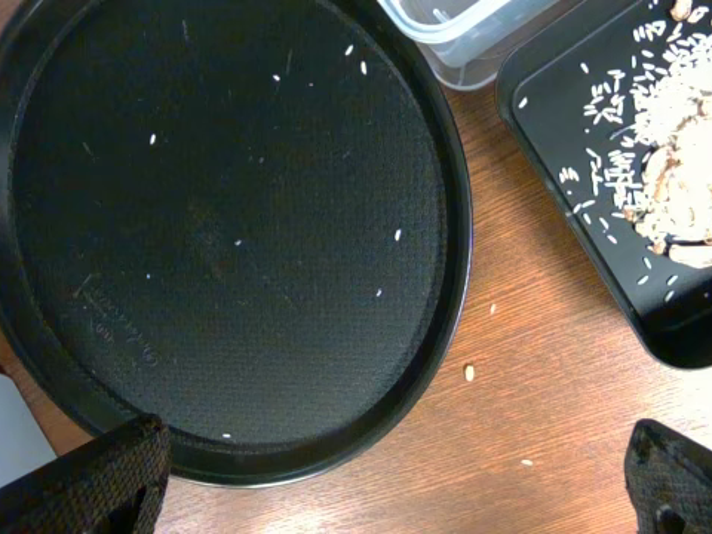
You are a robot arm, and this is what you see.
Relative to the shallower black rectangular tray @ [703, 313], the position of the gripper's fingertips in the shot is lower.
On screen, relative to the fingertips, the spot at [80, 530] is lower.
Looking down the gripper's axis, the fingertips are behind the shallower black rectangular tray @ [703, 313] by 0.163 meters.
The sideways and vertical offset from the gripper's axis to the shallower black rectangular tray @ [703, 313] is 0.173 meters to the right and 0.065 meters down.
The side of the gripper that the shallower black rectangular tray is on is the right.
